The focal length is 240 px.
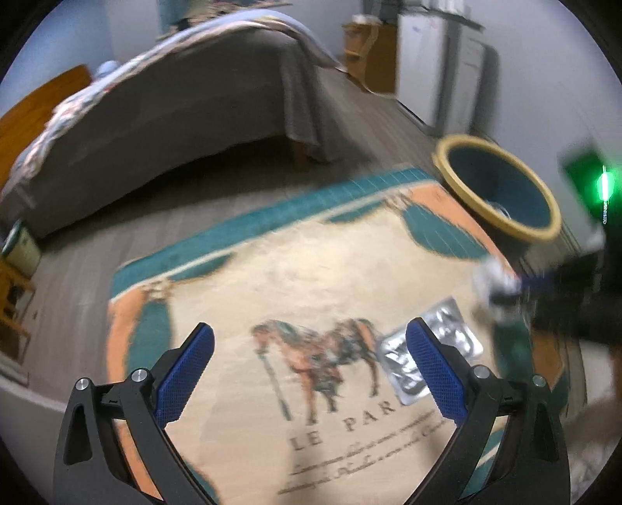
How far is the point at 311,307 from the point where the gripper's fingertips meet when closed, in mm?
104

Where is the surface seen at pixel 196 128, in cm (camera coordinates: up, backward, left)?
(36.3, -55.2, 32.6)

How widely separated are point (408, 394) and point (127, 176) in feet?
3.098

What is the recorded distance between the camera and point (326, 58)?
50.8 centimetres

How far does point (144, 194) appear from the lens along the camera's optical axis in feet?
2.538

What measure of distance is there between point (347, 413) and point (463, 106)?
1.143 m

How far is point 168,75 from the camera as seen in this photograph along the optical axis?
419mm

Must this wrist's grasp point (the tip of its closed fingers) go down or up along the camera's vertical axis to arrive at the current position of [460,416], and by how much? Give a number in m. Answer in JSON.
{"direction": "down", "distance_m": 0.018}

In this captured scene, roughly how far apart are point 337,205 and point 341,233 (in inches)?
1.61

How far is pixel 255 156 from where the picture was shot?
81.8 cm

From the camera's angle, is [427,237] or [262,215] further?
[262,215]

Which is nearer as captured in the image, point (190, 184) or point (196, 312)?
point (196, 312)

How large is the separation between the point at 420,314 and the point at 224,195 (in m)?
0.666

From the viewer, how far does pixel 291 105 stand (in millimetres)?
497

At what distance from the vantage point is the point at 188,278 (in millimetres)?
254

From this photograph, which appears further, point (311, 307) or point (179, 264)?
point (179, 264)

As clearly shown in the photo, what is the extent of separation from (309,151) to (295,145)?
4.9 centimetres

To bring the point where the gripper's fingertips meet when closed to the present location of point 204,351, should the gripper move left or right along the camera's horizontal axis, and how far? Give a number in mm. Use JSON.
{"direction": "left", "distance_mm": 49}

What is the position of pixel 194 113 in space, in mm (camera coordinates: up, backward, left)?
(394, -516, 321)

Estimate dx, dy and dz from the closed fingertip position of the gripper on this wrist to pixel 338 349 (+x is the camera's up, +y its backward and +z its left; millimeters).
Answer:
(-50, -77, -25)

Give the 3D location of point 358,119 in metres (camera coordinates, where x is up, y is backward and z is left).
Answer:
(0.642, -0.974, -0.218)

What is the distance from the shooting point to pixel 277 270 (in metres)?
0.257

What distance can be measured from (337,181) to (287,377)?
2.010ft

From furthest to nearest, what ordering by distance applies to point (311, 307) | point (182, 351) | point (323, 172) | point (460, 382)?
1. point (323, 172)
2. point (311, 307)
3. point (182, 351)
4. point (460, 382)

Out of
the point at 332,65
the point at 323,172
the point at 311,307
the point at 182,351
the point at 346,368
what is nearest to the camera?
the point at 182,351

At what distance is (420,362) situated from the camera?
0.301 feet

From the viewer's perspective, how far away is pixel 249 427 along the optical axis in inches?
6.60
